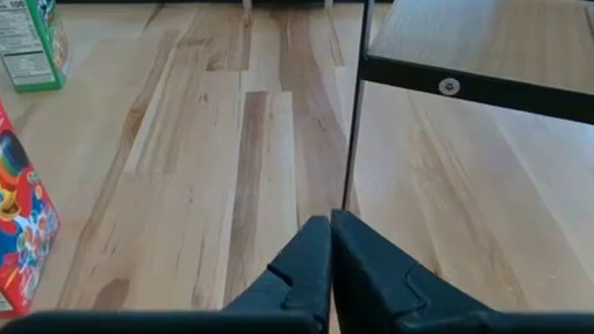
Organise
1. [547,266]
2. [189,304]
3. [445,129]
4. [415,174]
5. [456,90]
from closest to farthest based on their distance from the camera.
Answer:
1. [456,90]
2. [189,304]
3. [547,266]
4. [415,174]
5. [445,129]

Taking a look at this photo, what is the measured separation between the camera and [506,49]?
0.586ft

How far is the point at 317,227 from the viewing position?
0.093 meters

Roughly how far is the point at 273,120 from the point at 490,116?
193mm

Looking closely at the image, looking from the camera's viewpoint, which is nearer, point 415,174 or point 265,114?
point 415,174

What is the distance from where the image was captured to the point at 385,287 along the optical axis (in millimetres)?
68

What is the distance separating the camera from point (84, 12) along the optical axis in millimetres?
555

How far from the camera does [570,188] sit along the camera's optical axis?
1.082 ft

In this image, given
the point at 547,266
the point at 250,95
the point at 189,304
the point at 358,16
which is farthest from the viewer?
the point at 358,16

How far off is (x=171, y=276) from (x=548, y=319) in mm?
256

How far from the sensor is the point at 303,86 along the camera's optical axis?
16.95 inches

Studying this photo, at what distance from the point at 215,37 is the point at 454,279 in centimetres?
37.3

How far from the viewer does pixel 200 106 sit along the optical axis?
0.402 metres

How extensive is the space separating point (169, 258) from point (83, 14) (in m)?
0.420

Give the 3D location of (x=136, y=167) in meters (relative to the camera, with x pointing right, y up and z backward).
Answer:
(-0.124, 0.000, -0.338)

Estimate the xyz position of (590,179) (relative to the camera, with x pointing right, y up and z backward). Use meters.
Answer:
(0.222, -0.010, -0.336)

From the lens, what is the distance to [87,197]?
0.314 m

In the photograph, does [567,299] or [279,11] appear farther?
[279,11]

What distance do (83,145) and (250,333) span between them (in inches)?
14.36

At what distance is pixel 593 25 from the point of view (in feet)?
0.624

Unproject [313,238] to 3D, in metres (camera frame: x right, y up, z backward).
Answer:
(0.003, -0.014, -0.087)

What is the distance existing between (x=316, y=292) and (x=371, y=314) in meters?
0.011

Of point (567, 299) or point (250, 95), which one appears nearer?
point (567, 299)
